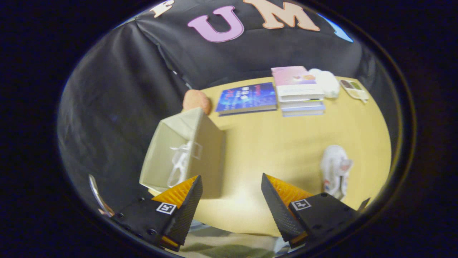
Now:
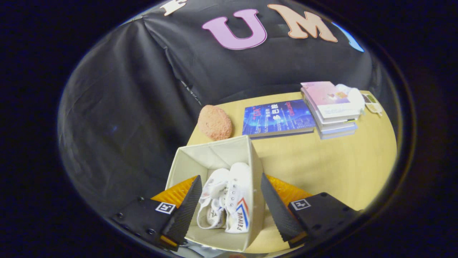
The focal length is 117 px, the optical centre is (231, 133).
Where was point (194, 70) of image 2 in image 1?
[183, 61]
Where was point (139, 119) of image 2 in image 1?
[137, 105]
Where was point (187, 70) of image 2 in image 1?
[177, 61]
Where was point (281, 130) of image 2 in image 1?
[245, 108]
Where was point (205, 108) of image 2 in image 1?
[188, 91]
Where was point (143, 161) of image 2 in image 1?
[140, 139]
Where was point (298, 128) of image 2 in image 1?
[260, 106]
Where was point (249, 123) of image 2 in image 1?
[222, 102]
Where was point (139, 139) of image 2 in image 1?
[137, 121]
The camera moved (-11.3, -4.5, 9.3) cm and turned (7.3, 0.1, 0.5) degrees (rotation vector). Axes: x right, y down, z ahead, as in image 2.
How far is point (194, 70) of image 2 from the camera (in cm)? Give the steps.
In image 1: (183, 61)
Lens distortion: too large to triangulate
Estimated depth ≈ 59.1 cm
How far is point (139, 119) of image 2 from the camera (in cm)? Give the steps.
In image 1: (137, 105)
Lens distortion: too large to triangulate
Estimated depth ≈ 46.0 cm
